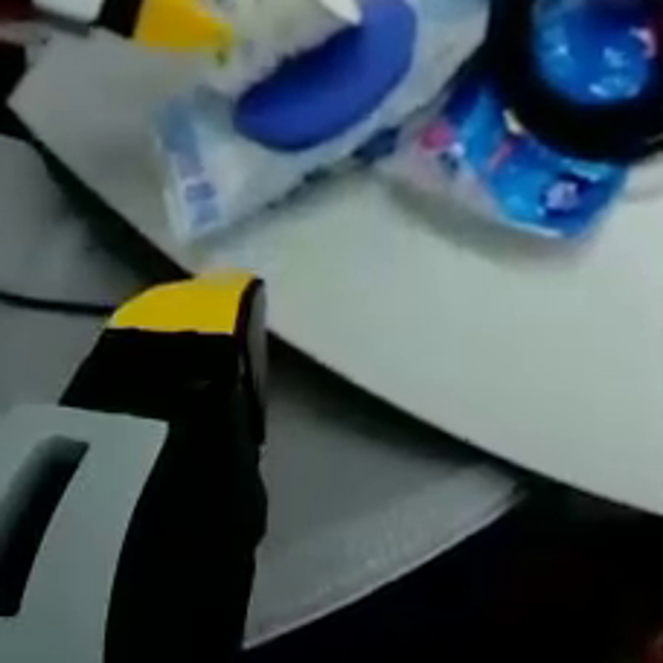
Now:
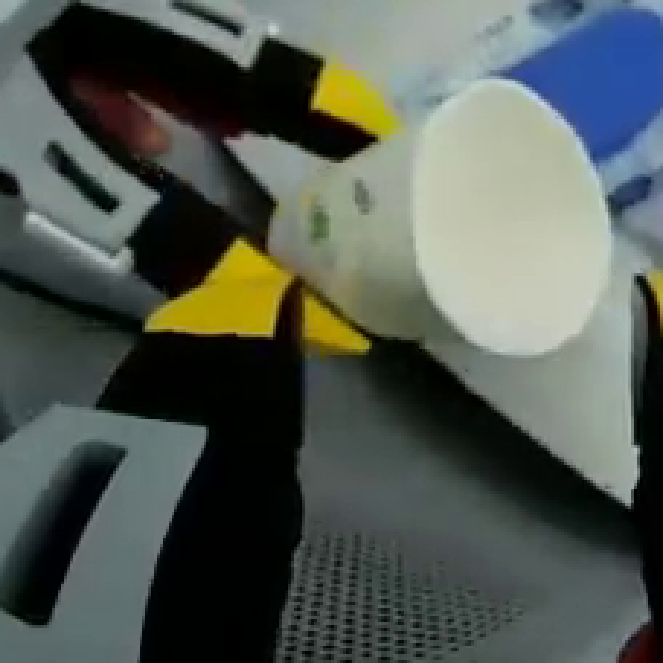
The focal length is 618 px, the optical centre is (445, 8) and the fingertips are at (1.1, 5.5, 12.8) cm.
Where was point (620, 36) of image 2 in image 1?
[374, 20]
